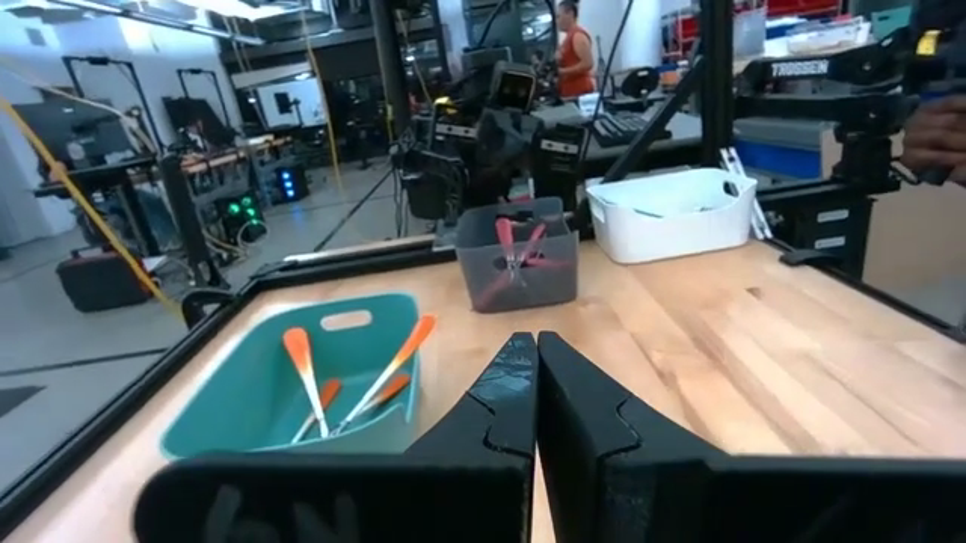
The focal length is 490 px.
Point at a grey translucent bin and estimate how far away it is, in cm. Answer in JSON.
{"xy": [538, 285], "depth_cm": 56.1}
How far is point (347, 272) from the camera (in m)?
0.78
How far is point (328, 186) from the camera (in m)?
4.60
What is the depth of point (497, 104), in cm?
58.9
